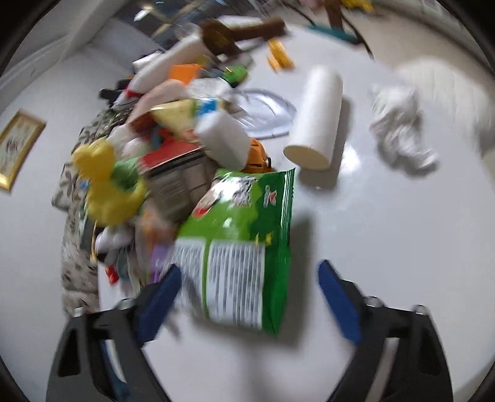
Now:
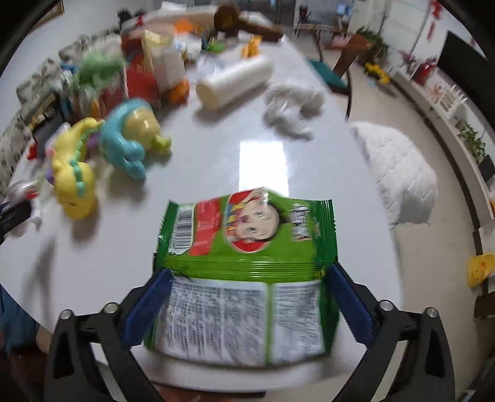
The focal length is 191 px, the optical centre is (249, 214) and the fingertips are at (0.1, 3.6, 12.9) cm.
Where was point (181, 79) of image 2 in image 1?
[249, 144]
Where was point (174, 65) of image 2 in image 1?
[235, 134]
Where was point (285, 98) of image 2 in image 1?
[397, 124]
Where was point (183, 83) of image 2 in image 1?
[254, 146]
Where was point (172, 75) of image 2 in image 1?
[238, 147]
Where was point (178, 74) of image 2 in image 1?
[244, 141]
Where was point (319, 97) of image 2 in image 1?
[414, 99]
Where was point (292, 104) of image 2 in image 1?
[410, 132]
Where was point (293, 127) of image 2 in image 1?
[420, 160]
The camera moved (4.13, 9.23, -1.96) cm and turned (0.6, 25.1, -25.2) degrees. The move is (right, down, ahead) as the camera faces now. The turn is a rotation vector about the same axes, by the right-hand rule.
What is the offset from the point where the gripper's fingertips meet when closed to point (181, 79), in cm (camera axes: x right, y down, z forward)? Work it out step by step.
Match in image 1: (249, 144)
Lens distortion: too large to triangulate
Estimated depth: about 17.8 cm
Right of the camera: about -8.3 cm
Down from the camera: about -16.5 cm
From the fingertips = (right, down, depth) - fingertips = (-8.3, -16.5, 17.8) - (0.1, 3.6, 12.9) = (-8.4, -20.1, 4.9) cm
Is that point where the fingertips would close? no
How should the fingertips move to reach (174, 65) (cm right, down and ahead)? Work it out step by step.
Match in image 1: (235, 134)
Lens distortion: too large to triangulate
Estimated depth: about 15.6 cm
Right of the camera: about -8.6 cm
Down from the camera: about -17.1 cm
From the fingertips = (right, down, depth) - fingertips = (-8.6, -17.1, 15.6) - (0.1, 3.6, 12.9) = (-8.7, -20.7, 2.7) cm
Is that point where the fingertips would close? no
